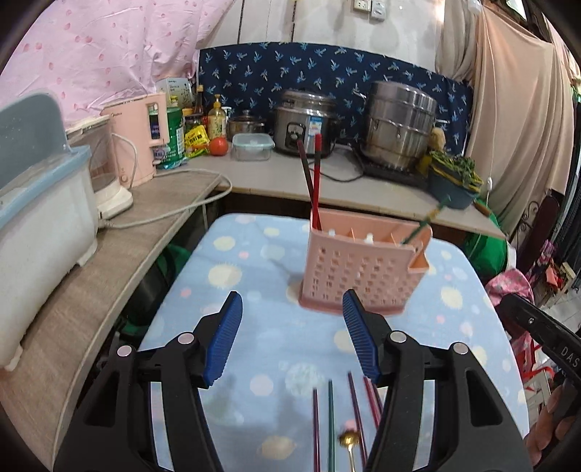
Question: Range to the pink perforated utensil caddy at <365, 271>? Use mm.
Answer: 281 mm

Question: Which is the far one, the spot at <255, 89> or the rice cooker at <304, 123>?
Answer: The spot at <255, 89>

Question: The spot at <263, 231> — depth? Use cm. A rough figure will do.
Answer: 50 cm

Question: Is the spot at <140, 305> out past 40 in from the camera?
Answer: No

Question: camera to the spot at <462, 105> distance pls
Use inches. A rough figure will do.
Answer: 29 in

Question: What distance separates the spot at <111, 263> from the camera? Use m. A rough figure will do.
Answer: 0.28 m

